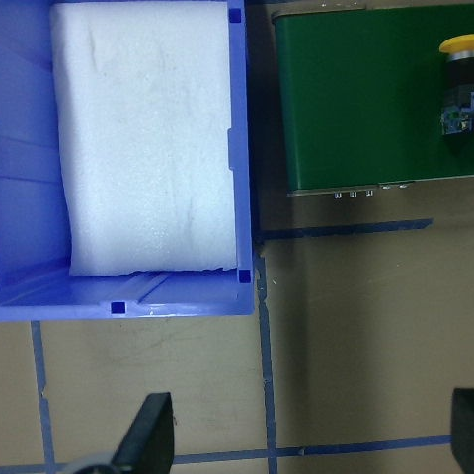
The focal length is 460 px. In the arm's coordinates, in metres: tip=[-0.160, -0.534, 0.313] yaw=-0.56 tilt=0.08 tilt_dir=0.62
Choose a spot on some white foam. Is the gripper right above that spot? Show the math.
White foam: pixel (142, 66)
Spot straight below the gripper: (278, 282)
Offset right in the image ≈ -0.124 m
Offset up in the image ≈ 0.213 m
Image right, in the arm's axes = (cos(yaw), sin(yaw)) = (cos(-0.56), sin(-0.56)) = (0.847, -0.531)
Image up, in the arm's axes = (-sin(yaw), cos(yaw)) = (0.531, 0.847)
Move = offset right × image right + offset up × image up = -0.124 × (0.847, -0.531) + 0.213 × (0.531, 0.847) = (0.008, 0.246) m
Target = tip + move = (-0.160, -0.534) + (0.008, 0.246) = (-0.152, -0.288) m
Length of the move = √(0.008² + 0.246²) = 0.246 m
Lined up (within 0.02 m)? 0.246 ≥ 0.02, so no
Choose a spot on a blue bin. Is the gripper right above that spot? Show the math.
Blue bin: pixel (28, 283)
Spot straight below the gripper: (278, 282)
Offset right in the image ≈ -0.211 m
Offset up in the image ≈ 0.016 m
Image right, in the arm's axes = (cos(yaw), sin(yaw)) = (cos(-0.56), sin(-0.56)) = (0.847, -0.531)
Image up, in the arm's axes = (-sin(yaw), cos(yaw)) = (0.531, 0.847)
Move = offset right × image right + offset up × image up = -0.211 × (0.847, -0.531) + 0.016 × (0.531, 0.847) = (-0.170, 0.126) m
Target = tip + move = (-0.160, -0.534) + (-0.170, 0.126) = (-0.330, -0.408) m
Length of the move = √((-0.170)² + 0.126²) = 0.212 m
Lined up (within 0.02 m)? 0.212 ≥ 0.02, so no
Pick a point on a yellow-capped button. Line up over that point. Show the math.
Yellow-capped button: pixel (473, 41)
Spot straight below the gripper: (278, 282)
Offset right in the image ≈ 0.164 m
Offset up in the image ≈ 0.209 m
Image right, in the arm's axes = (cos(yaw), sin(yaw)) = (cos(-0.56), sin(-0.56)) = (0.847, -0.531)
Image up, in the arm's axes = (-sin(yaw), cos(yaw)) = (0.531, 0.847)
Move = offset right × image right + offset up × image up = 0.164 × (0.847, -0.531) + 0.209 × (0.531, 0.847) = (0.250, 0.090) m
Target = tip + move = (-0.160, -0.534) + (0.250, 0.090) = (0.090, -0.444) m
Length of the move = √(0.250² + 0.090²) = 0.266 m
Lined up to begin with (within 0.02 m)? 0.266 ≥ 0.02, so no
